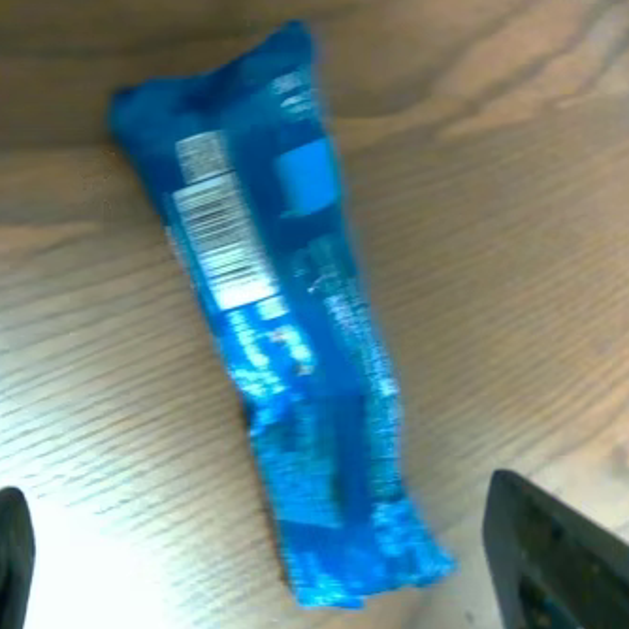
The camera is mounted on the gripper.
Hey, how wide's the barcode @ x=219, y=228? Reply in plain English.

I'd put it at 0.019 metres.

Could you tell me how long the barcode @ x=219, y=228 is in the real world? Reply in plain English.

close to 0.037 metres

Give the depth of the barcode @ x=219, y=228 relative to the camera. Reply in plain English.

Around 0.174 metres.

